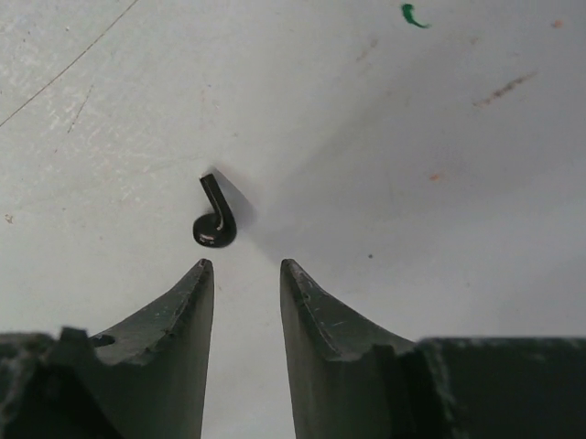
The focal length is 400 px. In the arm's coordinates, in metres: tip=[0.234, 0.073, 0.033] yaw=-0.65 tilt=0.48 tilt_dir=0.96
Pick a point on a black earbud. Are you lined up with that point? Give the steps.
Black earbud: at (215, 230)
Spot straight below the gripper: (246, 235)
Gap right in the picture ~ -0.014 m
Gap up in the picture ~ 0.003 m
Picture right, in the arm's axes = (cos(yaw), sin(yaw)) = (cos(-0.65), sin(-0.65)) = (0.796, -0.605)
Picture up, in the arm's axes = (-sin(yaw), cos(yaw)) = (0.605, 0.796)
Move = gap right * picture right + gap up * picture up = -0.014 * (0.796, -0.605) + 0.003 * (0.605, 0.796) = (-0.009, 0.011) m
New position = tip + move = (0.234, 0.073) + (-0.009, 0.011) = (0.225, 0.084) m
Distance to move = sqrt((-0.009)**2 + 0.011**2) = 0.014 m
Lined up (within 0.02 m)? 0.014 < 0.02, so yes
